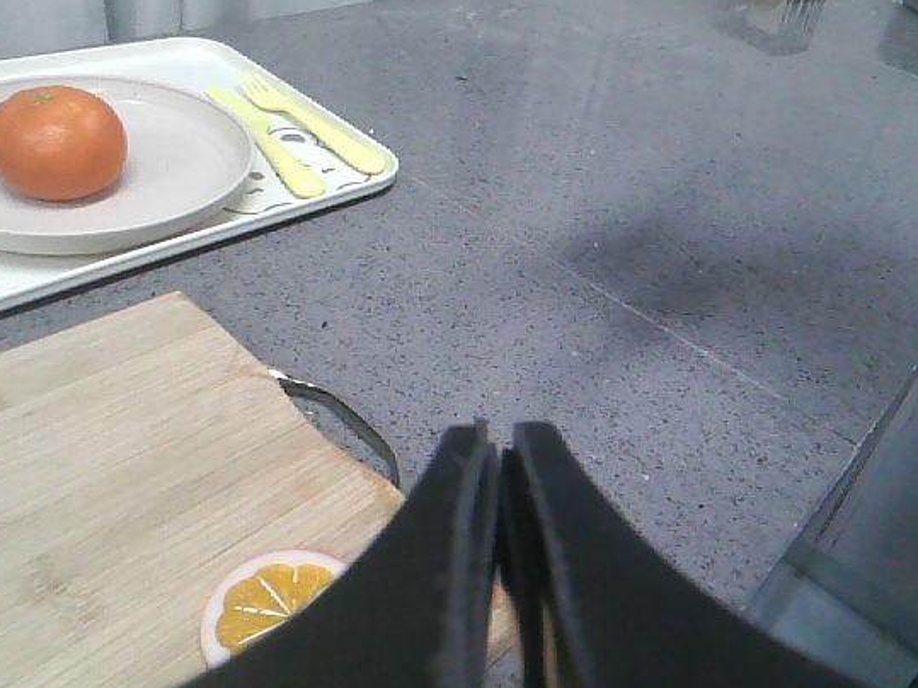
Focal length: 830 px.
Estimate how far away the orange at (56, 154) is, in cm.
47.3
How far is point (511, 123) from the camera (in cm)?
69.8
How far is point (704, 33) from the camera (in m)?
0.994
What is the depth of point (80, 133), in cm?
46.2
